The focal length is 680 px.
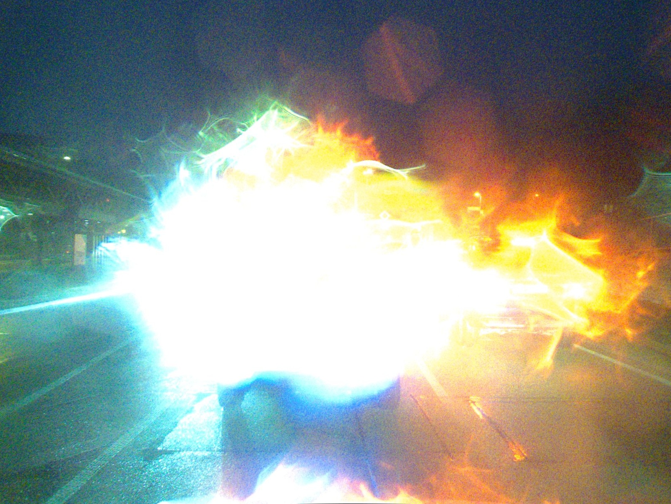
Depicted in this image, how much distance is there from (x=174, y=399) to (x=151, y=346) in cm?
386

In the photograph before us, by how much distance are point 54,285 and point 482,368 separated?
1904cm

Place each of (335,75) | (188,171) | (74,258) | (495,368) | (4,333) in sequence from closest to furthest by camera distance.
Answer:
(335,75) < (495,368) < (4,333) < (188,171) < (74,258)

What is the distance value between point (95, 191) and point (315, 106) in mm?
34639

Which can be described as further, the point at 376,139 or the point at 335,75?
the point at 376,139

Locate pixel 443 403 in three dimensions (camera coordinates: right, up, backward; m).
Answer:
(1.12, -1.49, -6.99)

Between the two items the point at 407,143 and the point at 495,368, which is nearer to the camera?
the point at 495,368

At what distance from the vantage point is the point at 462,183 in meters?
49.1

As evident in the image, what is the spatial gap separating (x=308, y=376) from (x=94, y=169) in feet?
132

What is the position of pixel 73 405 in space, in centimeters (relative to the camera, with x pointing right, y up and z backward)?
(-256, -143, -669)

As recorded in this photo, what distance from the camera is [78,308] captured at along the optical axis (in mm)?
17598

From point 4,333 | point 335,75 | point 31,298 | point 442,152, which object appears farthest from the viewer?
point 442,152

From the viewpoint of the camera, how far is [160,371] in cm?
857

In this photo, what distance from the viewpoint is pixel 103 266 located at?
33892 millimetres

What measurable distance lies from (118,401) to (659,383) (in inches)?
244

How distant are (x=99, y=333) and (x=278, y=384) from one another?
725 centimetres

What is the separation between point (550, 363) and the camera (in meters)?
9.70

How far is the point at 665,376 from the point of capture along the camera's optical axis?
850 centimetres

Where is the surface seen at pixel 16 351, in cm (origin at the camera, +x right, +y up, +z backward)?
(-473, -141, -1018)

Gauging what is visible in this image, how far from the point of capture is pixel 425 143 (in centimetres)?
4983

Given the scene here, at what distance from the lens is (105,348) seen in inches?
406

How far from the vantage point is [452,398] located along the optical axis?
22.9 ft

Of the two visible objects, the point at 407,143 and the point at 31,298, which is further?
the point at 407,143
